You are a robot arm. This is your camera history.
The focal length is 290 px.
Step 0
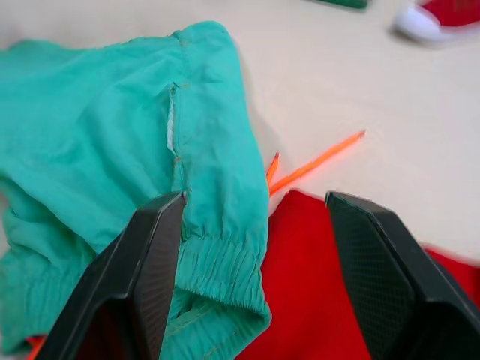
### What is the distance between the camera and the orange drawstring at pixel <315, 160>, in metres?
0.25

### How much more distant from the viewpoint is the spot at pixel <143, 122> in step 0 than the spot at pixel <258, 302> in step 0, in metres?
0.12

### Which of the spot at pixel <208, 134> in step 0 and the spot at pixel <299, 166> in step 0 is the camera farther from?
spot at pixel <299, 166> in step 0

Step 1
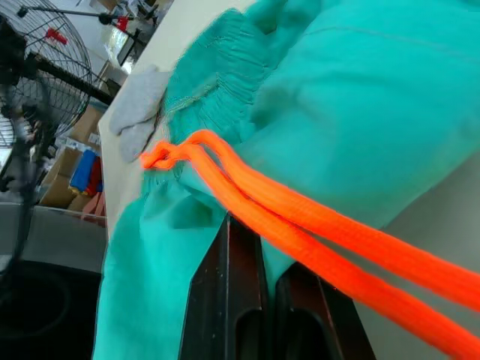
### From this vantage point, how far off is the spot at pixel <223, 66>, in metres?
0.15

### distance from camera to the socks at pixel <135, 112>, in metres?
0.41

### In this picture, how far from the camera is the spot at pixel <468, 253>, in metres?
0.08

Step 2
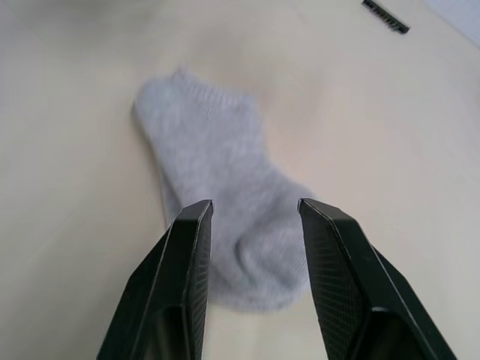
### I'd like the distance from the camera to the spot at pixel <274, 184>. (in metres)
0.20

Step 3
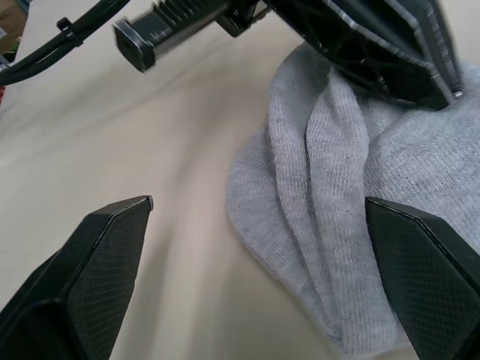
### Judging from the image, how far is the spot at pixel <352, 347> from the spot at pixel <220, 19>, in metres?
0.14

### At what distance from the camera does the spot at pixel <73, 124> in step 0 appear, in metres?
0.23

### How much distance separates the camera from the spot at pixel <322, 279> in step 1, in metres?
0.06

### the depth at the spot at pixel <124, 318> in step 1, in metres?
0.10

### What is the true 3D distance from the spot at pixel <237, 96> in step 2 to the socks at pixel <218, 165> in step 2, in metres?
0.08

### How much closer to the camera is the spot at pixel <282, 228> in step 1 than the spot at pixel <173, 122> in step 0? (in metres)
0.15

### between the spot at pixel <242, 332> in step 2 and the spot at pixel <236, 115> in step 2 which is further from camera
spot at pixel <236, 115> in step 2

